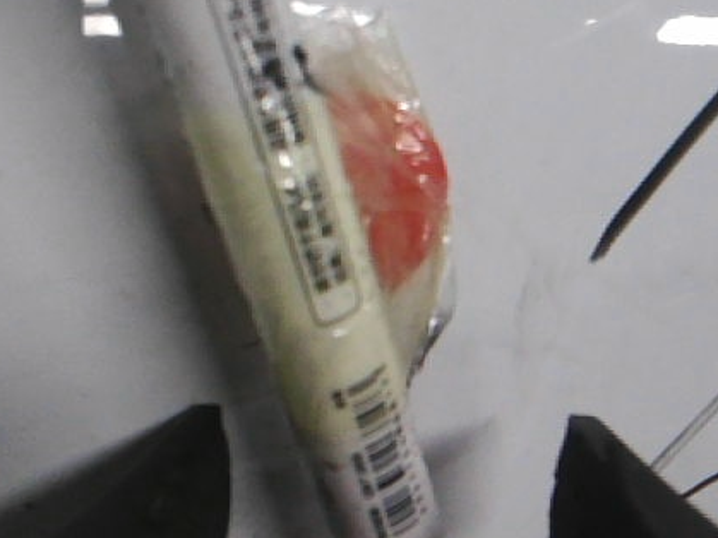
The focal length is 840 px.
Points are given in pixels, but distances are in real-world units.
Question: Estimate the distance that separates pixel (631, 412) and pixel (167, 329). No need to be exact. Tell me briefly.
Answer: Just about 8 cm.

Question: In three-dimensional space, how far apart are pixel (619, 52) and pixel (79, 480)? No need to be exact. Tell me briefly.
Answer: Around 9 cm.

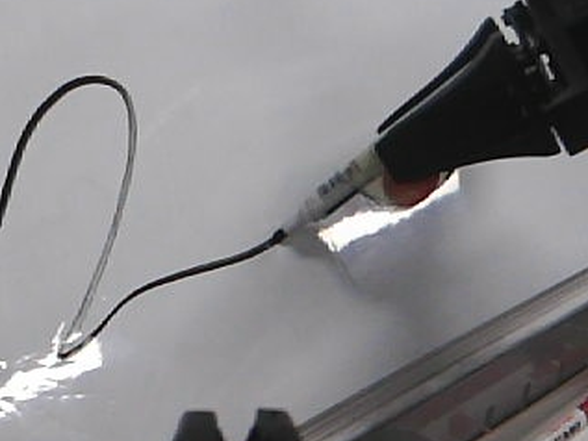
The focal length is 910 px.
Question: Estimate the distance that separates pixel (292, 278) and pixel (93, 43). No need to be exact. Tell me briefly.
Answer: Just about 14 cm.

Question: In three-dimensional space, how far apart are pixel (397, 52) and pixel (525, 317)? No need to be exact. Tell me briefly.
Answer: Around 16 cm.

